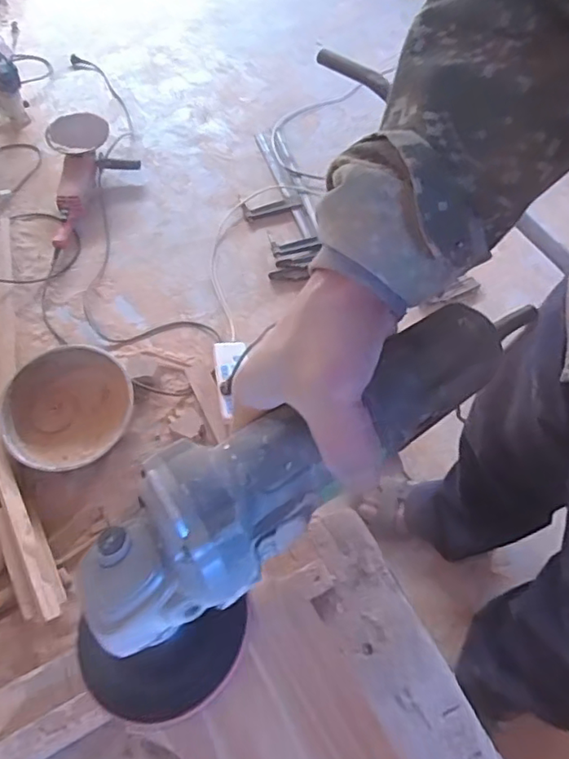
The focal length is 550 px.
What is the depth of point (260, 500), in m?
0.250
